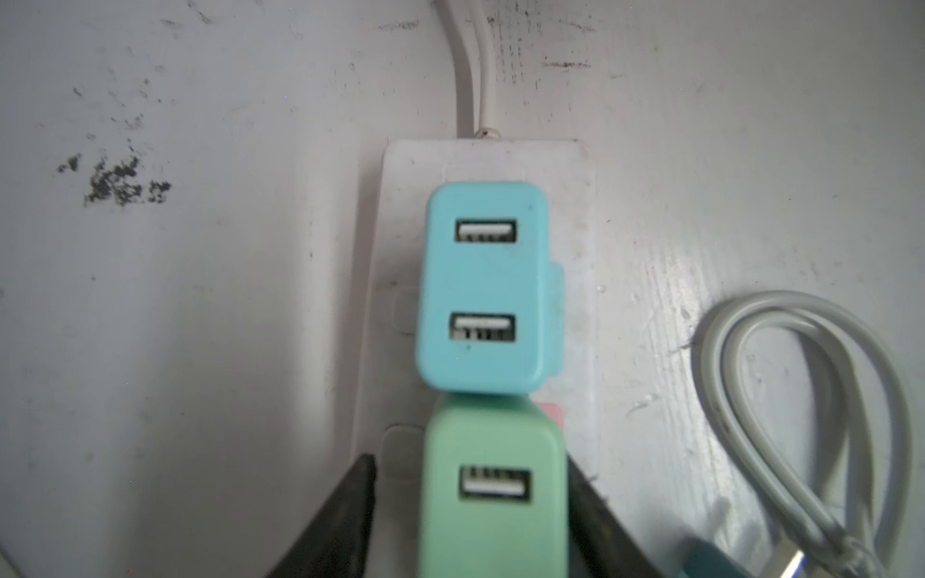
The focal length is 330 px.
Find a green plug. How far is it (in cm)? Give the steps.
Location: (493, 525)
Edge pixels: (422, 485), (566, 485)
Size in pixels = 566 - 422 = 144 px
Physical size: about 2.5 cm
Depth = focal length * physical size / size in pixels = 330 * 2.5 / 144 = 5.7 cm
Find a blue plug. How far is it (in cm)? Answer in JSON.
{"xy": [483, 285], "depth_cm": 6.2}
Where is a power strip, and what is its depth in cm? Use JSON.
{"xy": [578, 210], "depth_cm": 11.0}
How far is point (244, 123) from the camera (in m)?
0.165
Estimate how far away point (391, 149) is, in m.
0.120
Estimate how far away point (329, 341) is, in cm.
14.1
